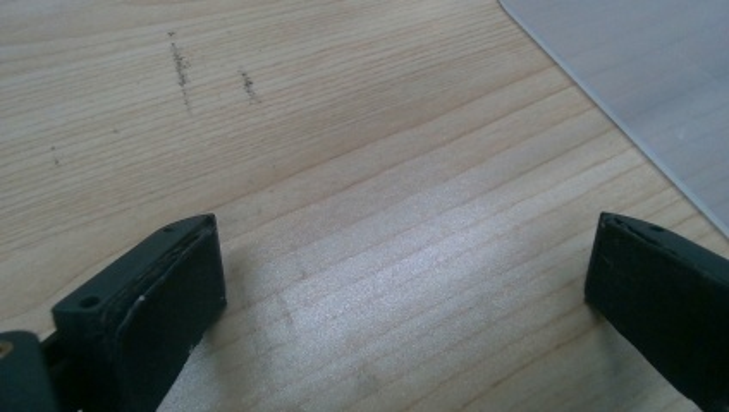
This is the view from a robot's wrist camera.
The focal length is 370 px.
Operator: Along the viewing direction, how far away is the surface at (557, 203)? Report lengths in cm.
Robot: 11.0 centimeters
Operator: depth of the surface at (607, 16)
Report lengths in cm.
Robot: 14.5 centimeters
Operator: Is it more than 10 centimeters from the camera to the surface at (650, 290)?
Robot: no
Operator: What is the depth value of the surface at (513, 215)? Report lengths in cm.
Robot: 10.8 centimeters
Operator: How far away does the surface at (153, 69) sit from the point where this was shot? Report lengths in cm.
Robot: 13.3 centimeters
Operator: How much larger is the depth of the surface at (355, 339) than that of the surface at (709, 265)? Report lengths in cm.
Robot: 2.9 centimeters
